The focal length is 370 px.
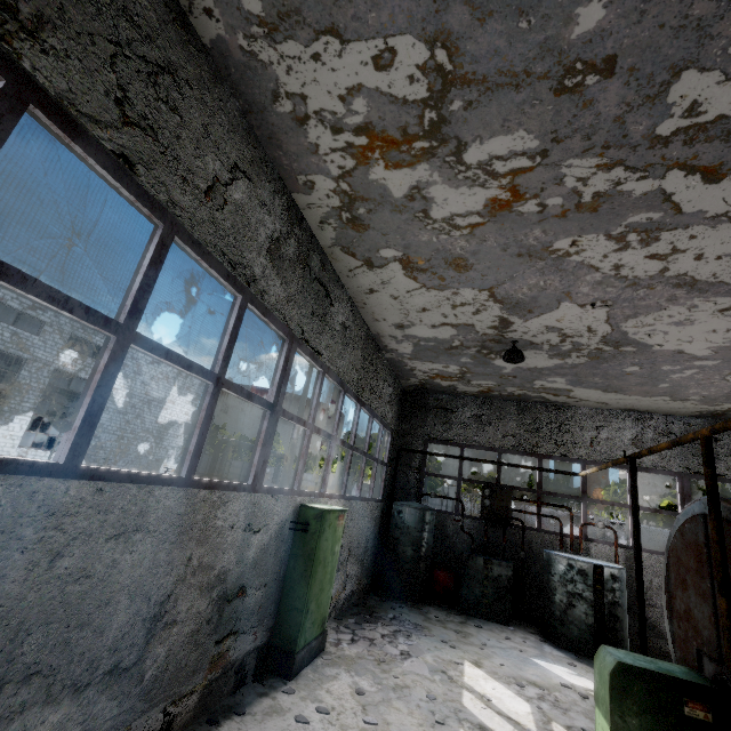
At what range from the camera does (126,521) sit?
329cm

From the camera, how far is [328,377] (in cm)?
756

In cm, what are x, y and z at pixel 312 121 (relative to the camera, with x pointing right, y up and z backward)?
(-63, 291, -436)

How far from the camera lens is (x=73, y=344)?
2972 centimetres

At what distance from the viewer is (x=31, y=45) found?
2.40 m

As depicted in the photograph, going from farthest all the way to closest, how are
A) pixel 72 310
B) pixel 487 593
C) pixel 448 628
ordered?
pixel 487 593, pixel 448 628, pixel 72 310

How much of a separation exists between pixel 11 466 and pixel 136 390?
1241 inches

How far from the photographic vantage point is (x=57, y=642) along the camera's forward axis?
281 centimetres

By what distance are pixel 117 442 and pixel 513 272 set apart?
104 feet

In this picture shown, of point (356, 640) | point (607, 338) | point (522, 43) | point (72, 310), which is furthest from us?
point (607, 338)

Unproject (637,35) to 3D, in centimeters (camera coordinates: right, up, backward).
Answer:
(231, 279, -310)

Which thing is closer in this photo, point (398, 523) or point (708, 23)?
point (708, 23)

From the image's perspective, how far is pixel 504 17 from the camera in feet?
10.3

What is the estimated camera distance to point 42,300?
2.59 metres

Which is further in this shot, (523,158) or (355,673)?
(355,673)

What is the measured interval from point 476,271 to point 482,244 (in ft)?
2.38

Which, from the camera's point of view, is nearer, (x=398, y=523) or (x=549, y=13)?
(x=549, y=13)

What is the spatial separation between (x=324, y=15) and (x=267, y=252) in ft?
8.46

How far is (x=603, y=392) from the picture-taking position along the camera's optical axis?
1108 centimetres

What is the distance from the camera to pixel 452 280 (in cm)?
693

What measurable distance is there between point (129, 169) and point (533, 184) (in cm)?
446

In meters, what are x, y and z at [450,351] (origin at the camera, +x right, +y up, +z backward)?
(2.36, 0.40, -10.14)

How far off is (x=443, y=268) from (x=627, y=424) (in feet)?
32.4
